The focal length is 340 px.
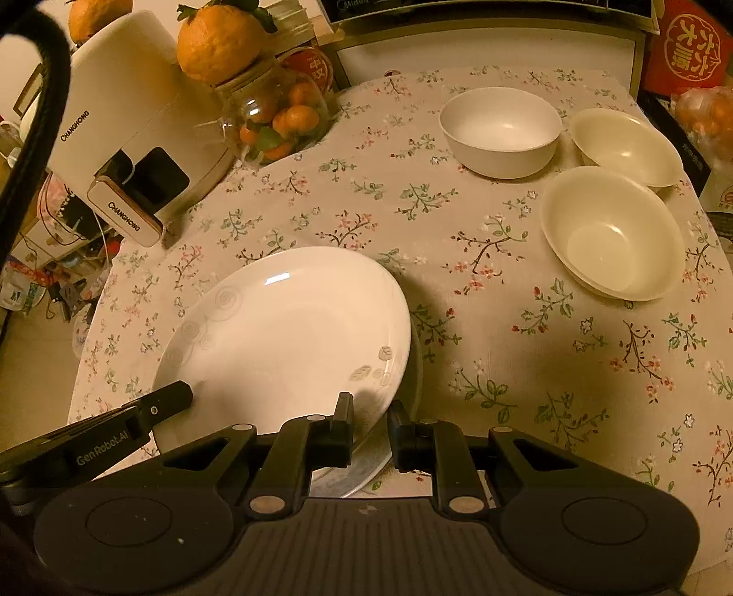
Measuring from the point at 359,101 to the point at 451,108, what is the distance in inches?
6.69

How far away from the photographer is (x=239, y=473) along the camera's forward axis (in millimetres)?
69

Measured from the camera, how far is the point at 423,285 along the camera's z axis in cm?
24.2

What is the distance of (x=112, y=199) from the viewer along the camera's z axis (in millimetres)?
276

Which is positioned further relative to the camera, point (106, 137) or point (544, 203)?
point (106, 137)

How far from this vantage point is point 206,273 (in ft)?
1.052

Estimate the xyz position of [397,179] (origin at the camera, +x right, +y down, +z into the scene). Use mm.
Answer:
(27, -134, 299)

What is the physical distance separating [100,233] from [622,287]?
1183 mm

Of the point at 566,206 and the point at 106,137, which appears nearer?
the point at 566,206

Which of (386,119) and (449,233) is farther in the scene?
(386,119)

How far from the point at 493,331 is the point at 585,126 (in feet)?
0.728

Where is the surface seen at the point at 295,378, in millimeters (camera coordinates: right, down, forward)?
(-41, 31, 184)

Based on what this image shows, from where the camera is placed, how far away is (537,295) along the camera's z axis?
21.5cm

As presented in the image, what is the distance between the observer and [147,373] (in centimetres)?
29.7

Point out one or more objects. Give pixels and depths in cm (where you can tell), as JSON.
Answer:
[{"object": "red box", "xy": [691, 41]}, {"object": "white bowl", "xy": [501, 130], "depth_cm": 28.3}]

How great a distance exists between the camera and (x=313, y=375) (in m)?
0.181

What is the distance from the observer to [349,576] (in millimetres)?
39

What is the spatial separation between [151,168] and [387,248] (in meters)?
0.312
